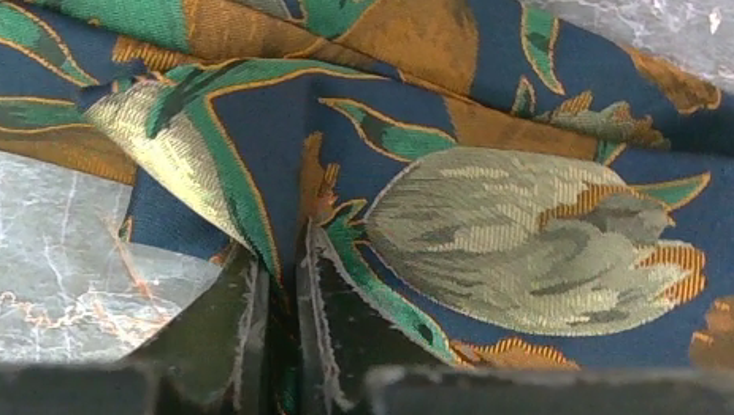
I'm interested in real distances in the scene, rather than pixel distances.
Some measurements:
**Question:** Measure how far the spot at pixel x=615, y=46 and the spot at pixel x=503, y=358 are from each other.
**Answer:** 7.6 centimeters

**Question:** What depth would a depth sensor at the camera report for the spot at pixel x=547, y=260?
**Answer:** 16.0 centimeters

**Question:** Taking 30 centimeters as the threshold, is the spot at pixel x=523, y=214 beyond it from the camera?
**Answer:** no

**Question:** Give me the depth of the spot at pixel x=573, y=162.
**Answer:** 15.6 centimeters

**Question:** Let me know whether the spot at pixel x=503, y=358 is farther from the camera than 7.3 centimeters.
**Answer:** yes

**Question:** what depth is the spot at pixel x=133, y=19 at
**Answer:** 13.0 centimeters

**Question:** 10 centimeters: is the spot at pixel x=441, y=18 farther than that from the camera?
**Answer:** yes

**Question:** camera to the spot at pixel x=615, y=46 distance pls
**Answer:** 16.0 centimeters

